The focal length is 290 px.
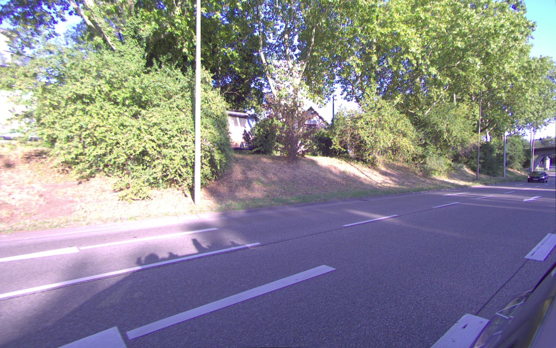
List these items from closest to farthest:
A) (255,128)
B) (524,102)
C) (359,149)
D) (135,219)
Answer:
(135,219) → (255,128) → (359,149) → (524,102)

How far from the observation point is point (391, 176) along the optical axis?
23.7m

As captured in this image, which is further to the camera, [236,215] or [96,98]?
[96,98]

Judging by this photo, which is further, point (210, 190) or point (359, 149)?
point (359, 149)

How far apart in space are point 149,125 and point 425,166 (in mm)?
27291

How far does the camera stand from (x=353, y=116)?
2524 centimetres

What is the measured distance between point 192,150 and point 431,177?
2538 centimetres

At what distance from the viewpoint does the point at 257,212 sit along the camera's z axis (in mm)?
10076

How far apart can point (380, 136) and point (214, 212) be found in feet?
54.0

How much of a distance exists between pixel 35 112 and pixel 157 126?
3683mm

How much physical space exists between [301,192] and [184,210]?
23.4 ft

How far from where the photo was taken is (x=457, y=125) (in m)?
28.0

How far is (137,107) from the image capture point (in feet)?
38.5

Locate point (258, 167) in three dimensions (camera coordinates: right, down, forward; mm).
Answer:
(-936, -194, 17350)

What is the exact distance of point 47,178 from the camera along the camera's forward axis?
10272 millimetres

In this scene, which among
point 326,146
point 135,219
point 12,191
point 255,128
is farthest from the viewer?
point 326,146

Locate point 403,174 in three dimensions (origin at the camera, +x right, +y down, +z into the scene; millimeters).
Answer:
(11495, 301, 25624)

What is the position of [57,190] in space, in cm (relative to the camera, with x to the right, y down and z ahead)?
(-746, 65, 989)

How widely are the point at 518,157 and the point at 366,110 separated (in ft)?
161

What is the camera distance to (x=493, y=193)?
1773 centimetres

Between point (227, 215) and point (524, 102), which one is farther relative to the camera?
point (524, 102)

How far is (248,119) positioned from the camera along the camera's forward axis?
24.0 m

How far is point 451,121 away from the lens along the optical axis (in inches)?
1133
